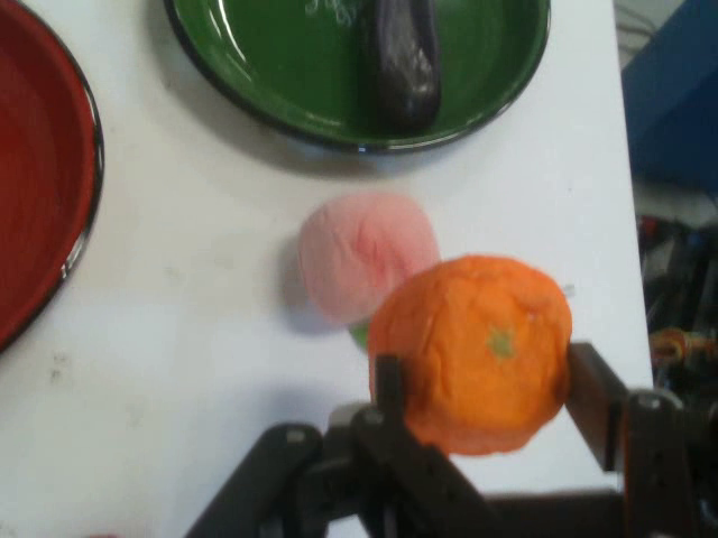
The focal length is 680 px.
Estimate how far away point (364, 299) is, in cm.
31.4
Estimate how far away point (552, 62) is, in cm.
43.4
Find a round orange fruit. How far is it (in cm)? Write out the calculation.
Location: (477, 327)
Edges: (463, 453), (474, 256)
Size in pixels = √((474 − 463)² + (453 − 256)²) = 197 px
Actual size ≈ 5.3 cm
Distance = focal length × actual size / size in pixels = 680 × 5.3 / 197 = 18.3 cm
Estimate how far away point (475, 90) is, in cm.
40.3
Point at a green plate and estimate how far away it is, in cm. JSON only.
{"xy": [290, 61], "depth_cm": 39.4}
